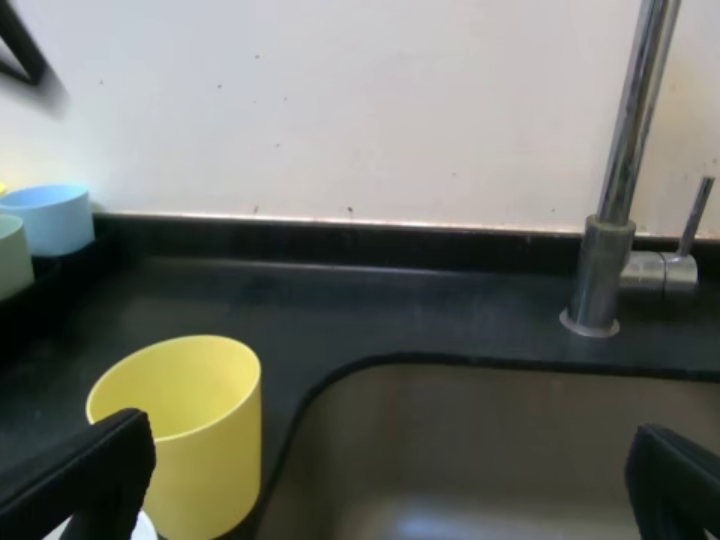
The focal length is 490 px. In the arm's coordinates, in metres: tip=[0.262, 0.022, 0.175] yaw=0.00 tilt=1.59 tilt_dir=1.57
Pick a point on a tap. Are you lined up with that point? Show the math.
Tap: at (623, 179)
Where the gripper would land if lowered vertically: below the picture
Error right in the picture ≈ 0.163 m
Error up in the picture ≈ 0.286 m
Picture right, in the arm's axes = (cos(yaw), sin(yaw)) = (cos(0.00), sin(0.00)) = (1.000, 0.000)
Picture up, in the arm's axes = (-sin(yaw), cos(yaw)) = (0.000, 1.000)
Move = error right × picture right + error up × picture up = 0.163 × (1.000, 0.000) + 0.286 × (0.000, 1.000) = (0.163, 0.286) m
Goal = tip + move = (0.262, 0.022) + (0.163, 0.286) = (0.425, 0.308) m
Length of the move = √(0.163² + 0.286²) = 0.329 m
Lined up (within 0.02 m)? 0.329 ≥ 0.02, so no
